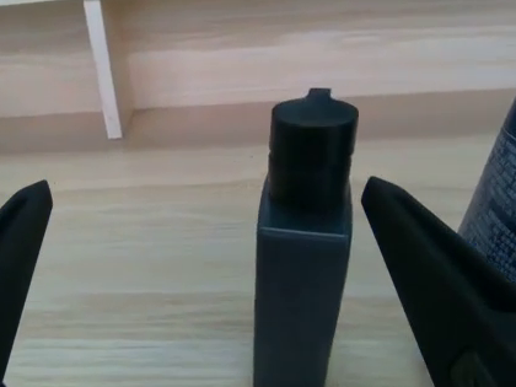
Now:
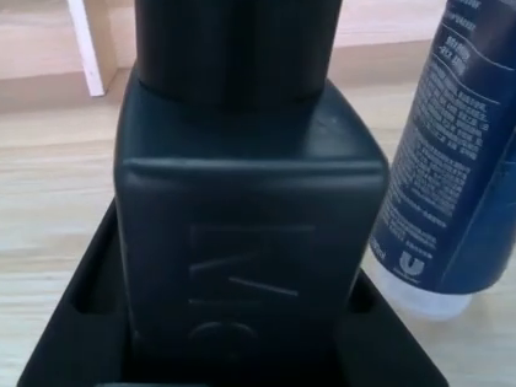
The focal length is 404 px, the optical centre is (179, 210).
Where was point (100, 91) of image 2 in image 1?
[117, 134]
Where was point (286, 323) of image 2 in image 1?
on the gripper
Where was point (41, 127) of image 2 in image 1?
[58, 170]
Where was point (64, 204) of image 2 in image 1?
[89, 260]
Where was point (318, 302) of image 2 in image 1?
on the gripper
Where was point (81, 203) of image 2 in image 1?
[108, 259]
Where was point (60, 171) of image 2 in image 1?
[83, 221]
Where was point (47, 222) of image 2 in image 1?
[72, 280]
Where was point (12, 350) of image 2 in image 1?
out of view
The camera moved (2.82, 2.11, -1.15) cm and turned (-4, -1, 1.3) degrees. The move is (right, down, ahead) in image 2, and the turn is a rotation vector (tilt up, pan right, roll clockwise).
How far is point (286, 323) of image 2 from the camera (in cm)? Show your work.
Match in image 1: it moves with the camera, so can't triangulate
Depth ≈ 6.7 cm
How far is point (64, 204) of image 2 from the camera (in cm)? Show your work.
Match in image 1: (89, 260)
Lens distortion: small
Without the rotation = (89, 260) rotated by (4, 1, -1.3) degrees = (98, 233)
Disparity in x = 98 - 64 = 34 px
Pixels from centre = 98 - 179 = -81 px
Depth = (focal length × move right - pixels from centre × move ahead) / disparity = (404 × 2.82 - (-81) × (-1.15)) / 34 = (1139.28 - 93.15) / 34 = 1046.13 / 34 = 30.8 cm
